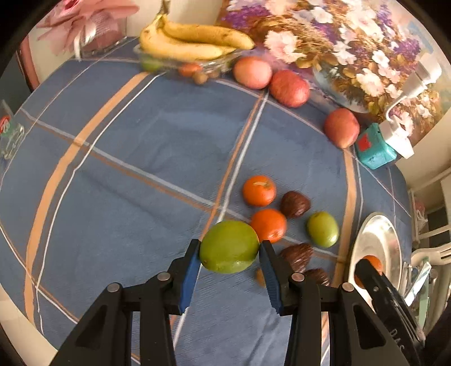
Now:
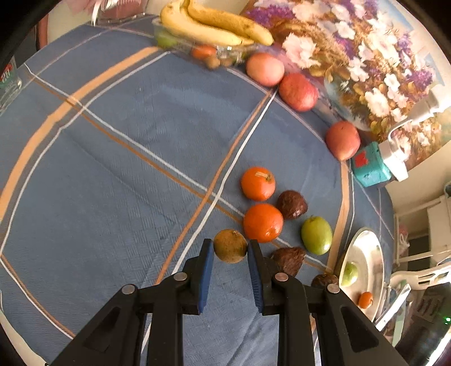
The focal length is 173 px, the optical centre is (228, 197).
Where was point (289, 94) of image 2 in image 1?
[280, 93]
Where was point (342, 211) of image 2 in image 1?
[349, 199]
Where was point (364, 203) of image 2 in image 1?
[372, 187]
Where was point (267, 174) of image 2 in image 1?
[266, 182]
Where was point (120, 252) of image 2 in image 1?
[147, 268]
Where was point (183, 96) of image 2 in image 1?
[179, 118]
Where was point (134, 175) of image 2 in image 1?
[149, 202]
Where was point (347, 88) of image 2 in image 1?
[337, 74]
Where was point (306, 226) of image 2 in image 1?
[311, 221]
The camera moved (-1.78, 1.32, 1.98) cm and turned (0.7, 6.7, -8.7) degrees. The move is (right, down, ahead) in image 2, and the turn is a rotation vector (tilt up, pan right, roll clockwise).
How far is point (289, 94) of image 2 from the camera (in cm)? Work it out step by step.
Same point in image 1: (280, 93)
Lens distortion: too large to triangulate
Depth ~ 25.6 cm
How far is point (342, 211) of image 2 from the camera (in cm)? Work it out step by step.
Same point in image 1: (349, 199)
Lens distortion: too large to triangulate
Depth ~ 24.8 cm
